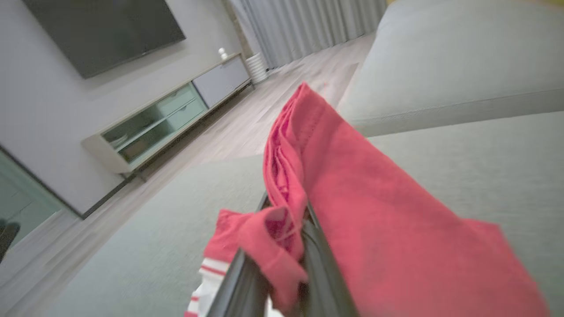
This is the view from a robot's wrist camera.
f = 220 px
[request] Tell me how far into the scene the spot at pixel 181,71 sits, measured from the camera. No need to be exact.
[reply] 8 ft
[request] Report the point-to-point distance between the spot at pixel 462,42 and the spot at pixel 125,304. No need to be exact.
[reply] 3 ft
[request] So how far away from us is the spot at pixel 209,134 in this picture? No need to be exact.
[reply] 7 ft
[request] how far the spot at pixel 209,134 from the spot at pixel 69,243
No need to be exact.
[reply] 5 ft
